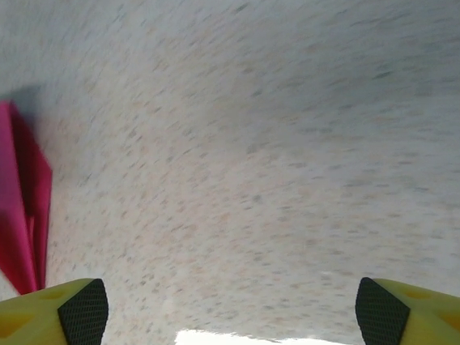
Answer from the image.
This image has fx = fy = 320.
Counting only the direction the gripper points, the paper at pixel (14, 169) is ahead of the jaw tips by 17.1 cm.
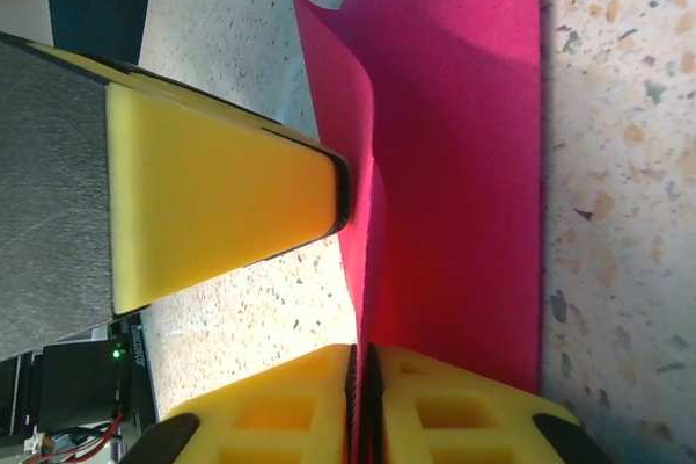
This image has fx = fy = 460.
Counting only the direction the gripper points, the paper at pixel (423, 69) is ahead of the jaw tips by 3.8 cm.
